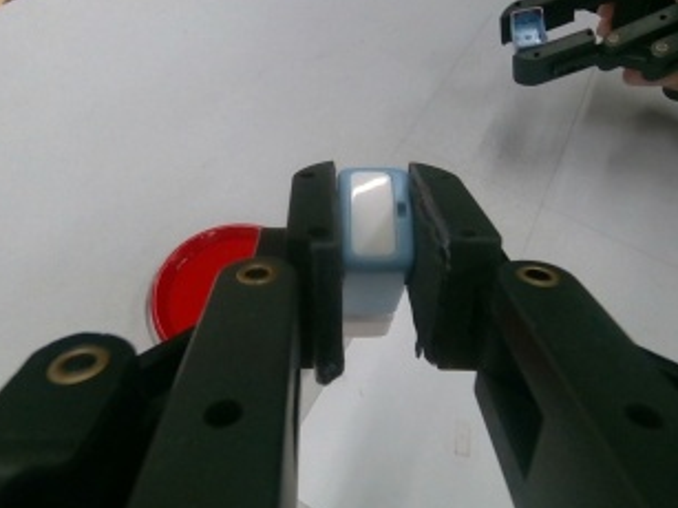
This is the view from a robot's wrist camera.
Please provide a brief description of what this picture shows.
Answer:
A black gripper holds a light-blue and white object above a pale surface, with a round red dish behind it and another dark gripper holding a blue object in the upper right corner.
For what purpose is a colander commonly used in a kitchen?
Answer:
A colander is commonly used to drain water from foods such as pasta or washed vegetables.
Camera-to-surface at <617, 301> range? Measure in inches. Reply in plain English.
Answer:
9.9 inches, roughly.
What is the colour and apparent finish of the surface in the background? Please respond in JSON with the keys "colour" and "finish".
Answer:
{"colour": "white", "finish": "smooth"}
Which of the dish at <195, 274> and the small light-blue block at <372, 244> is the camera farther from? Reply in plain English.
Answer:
The dish, I'd say.
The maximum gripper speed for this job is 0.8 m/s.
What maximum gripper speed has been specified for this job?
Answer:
The specified maximum gripper speed is 0.8 m/s.
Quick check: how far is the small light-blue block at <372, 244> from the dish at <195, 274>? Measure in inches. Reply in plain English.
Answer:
The distance is about 5.4 inches.
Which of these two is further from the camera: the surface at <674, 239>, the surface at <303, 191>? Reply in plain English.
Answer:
The surface at <674, 239> is farther.
